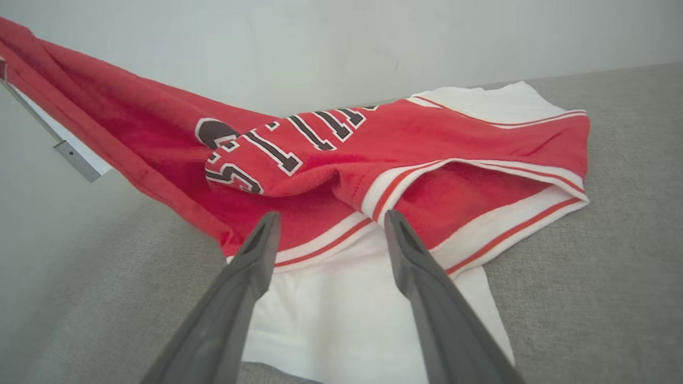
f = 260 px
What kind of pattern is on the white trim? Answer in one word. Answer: Stripes
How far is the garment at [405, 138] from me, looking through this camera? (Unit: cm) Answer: 20.5 cm
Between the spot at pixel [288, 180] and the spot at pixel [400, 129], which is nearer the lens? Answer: The spot at pixel [288, 180]
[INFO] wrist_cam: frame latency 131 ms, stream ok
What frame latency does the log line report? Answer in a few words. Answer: 131 ms
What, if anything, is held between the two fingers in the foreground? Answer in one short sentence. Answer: The two fingers are apart with nothing clearly held between them.
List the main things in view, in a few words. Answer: Red jersey, white fabric, gripper fingers, grey surface, pale wall
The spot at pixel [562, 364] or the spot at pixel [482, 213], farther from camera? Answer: The spot at pixel [482, 213]
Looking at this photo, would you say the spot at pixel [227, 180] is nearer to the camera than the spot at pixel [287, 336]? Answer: Nope
